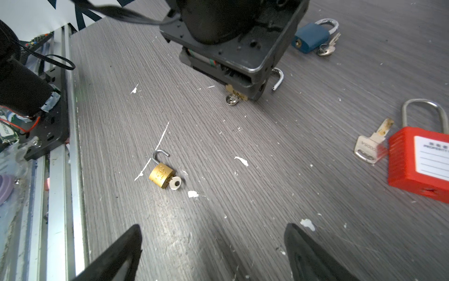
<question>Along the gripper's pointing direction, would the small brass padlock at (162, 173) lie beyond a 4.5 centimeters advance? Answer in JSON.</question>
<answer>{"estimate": true}</answer>
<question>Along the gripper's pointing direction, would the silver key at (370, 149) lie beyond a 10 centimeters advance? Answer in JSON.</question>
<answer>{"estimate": false}</answer>
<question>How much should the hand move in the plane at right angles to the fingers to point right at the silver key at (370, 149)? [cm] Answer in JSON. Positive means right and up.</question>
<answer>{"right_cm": 14.6, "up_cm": 1.6}</answer>
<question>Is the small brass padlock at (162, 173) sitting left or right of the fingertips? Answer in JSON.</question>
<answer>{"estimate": "left"}</answer>
